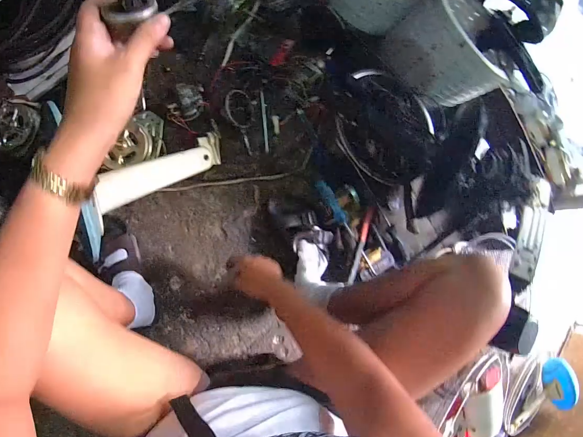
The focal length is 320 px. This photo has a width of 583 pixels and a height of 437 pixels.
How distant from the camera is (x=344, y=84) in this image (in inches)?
30.20

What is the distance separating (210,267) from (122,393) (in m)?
0.420

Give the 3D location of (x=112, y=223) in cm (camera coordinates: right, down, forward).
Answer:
(-37.7, 0.5, 61.4)

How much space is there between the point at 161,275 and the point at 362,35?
80.3 centimetres

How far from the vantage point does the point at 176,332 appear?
0.660 metres

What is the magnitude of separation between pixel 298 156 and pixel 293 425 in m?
0.594

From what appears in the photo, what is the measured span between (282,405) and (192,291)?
41.7cm

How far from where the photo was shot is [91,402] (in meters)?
0.262

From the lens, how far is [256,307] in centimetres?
72.5

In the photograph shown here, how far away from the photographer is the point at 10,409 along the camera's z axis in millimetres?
132

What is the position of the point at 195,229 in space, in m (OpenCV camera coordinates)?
(-0.213, 0.024, 0.699)

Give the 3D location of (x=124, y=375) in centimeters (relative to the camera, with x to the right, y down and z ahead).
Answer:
(-18.4, 18.2, 30.2)

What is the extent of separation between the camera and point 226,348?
2.261 feet

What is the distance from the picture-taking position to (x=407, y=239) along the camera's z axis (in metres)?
0.849

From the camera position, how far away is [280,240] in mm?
736

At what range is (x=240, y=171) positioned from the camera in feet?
2.442

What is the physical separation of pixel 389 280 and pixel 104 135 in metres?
0.426
